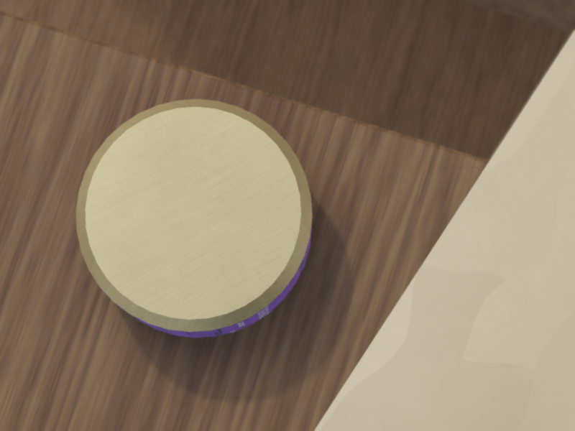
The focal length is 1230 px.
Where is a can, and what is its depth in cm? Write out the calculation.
Position in the image: (195, 218)
Edge pixels: (194, 99), (194, 337)
Apparent size = 337 − 99 = 238 px
Actual size ≈ 8.6 cm
Depth = focal length × actual size ÷ apparent size = 1230 × 8.6 ÷ 238 = 44.4 cm
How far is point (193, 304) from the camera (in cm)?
43.4
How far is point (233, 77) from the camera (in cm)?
126.9
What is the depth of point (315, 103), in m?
1.263
